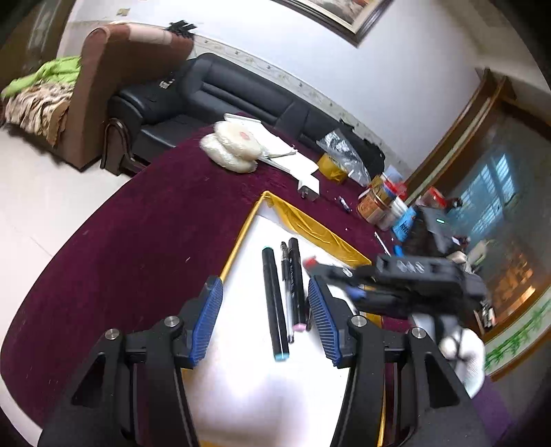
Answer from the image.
The camera sees the surface at (245,218) at a depth of 311 mm.
Depth-wise, of the white plug at (310,189) and the yellow-rimmed tray at (303,220), the nearer is the yellow-rimmed tray.
Going straight from the white plug at (310,189) to the yellow-rimmed tray at (303,220) covers 151 mm.
Of the dark red tablecloth at (138,241) and the surface at (138,171), the one sitting further away is the surface at (138,171).
The actual distance between the black sofa at (241,100) and the dark red tablecloth at (138,241) is close to 1445 mm.
The estimated depth of the surface at (398,169) from the camera is 1749 mm.
The surface at (95,286) lies at roughly 135 mm from the camera.
